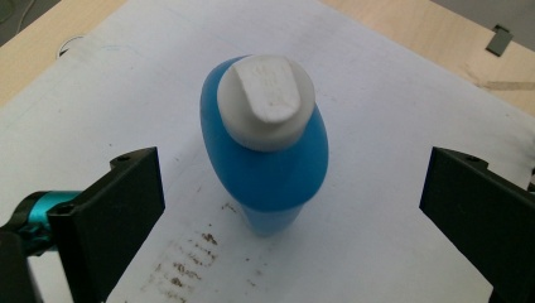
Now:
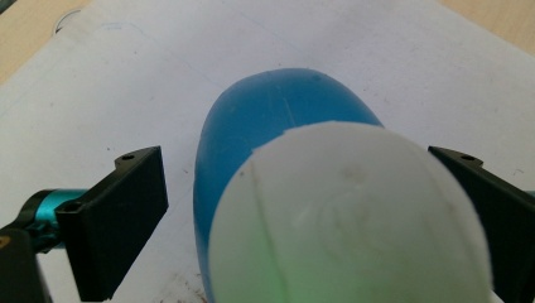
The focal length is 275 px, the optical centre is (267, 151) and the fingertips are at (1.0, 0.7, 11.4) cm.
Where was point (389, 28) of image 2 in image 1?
[333, 46]
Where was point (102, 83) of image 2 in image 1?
[104, 93]
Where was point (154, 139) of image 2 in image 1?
[152, 136]
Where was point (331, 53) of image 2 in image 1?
[290, 65]
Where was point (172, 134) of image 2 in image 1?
[166, 131]
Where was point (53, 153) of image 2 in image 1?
[62, 150]
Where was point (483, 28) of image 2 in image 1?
[403, 46]
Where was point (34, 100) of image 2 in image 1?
[44, 108]
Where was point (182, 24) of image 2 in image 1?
[170, 46]
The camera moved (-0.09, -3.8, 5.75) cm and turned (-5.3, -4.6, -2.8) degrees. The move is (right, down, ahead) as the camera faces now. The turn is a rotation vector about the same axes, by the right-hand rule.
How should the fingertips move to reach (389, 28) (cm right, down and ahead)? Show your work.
Same point in image 1: (333, 46)
Lens distortion: small
With the camera's turn undone = (333, 46) rotated by (5.3, 4.6, 2.8) degrees = (366, 17)
Shift in x = 366 - 389 = -23 px
Pixels from centre = 366 - 267 = 99 px
Depth = (focal length × move right - pixels from centre × move ahead) / shift = (275 × (-0.09) - 99 × 5.75) / (-23) = (-24.75 - 569.25) / (-23) = -594 / (-23) = 25.8 cm
Right of the camera ≈ 11.5 cm
Down from the camera ≈ -11.7 cm
From the fingertips = (right, down, depth) - fingertips = (11.5, -11.7, 25.8) - (1.0, 0.7, 11.4) = (10.5, -12.4, 14.4) cm
Would the fingertips close on that exact spot? no
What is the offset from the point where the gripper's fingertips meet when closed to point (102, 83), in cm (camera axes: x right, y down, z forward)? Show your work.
Same point in image 1: (104, 93)
Lens distortion: small
With the camera's turn undone = (104, 93) rotated by (5.3, 4.6, 2.8) degrees = (132, 62)
Shift in x = 132 - 102 = 30 px
Pixels from centre = 132 - 267 = -135 px
Depth = (focal length × move right - pixels from centre × move ahead) / shift = (275 × (-0.09) - (-135) × 5.75) / 30 = (-24.75 - (-776.25)) / 30 = 751.5 / 30 = 25.1 cm
Right of the camera ≈ -15.3 cm
Down from the camera ≈ -6.2 cm
From the fingertips = (right, down, depth) - fingertips = (-15.3, -6.2, 25.1) - (1.0, 0.7, 11.4) = (-16.3, -6.9, 13.7) cm
Would the fingertips close on that exact spot? no
